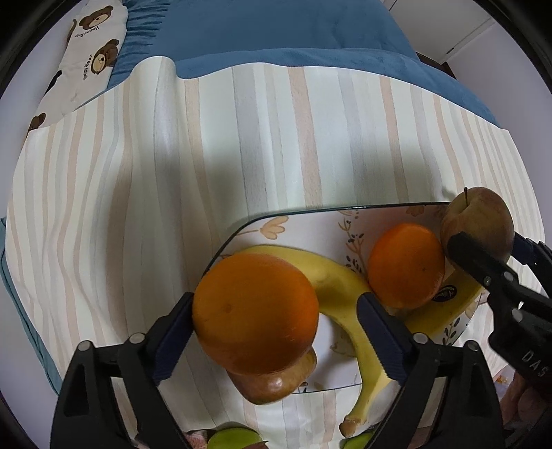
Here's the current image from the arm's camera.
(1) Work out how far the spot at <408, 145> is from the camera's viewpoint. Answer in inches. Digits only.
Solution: 5.7
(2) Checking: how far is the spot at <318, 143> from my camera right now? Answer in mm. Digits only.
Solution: 139
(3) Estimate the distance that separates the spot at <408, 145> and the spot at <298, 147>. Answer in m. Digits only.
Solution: 0.100
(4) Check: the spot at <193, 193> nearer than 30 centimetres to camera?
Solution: Yes.
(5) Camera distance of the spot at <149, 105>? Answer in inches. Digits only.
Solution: 3.8
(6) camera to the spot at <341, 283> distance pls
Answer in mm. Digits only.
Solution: 129
